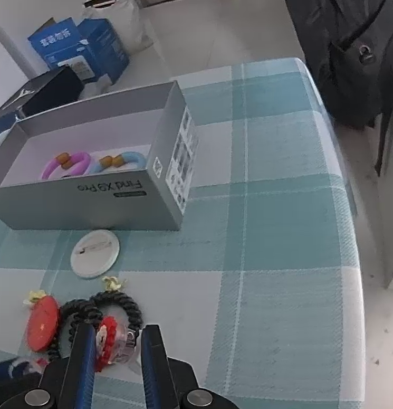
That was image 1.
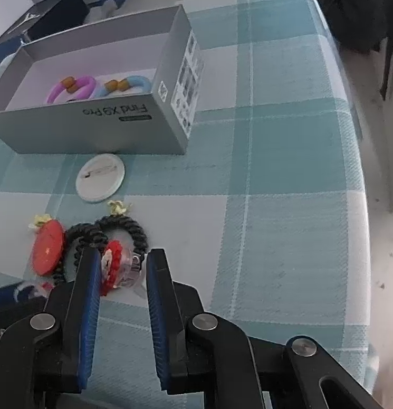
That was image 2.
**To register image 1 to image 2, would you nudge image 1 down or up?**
up

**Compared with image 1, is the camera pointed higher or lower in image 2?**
lower

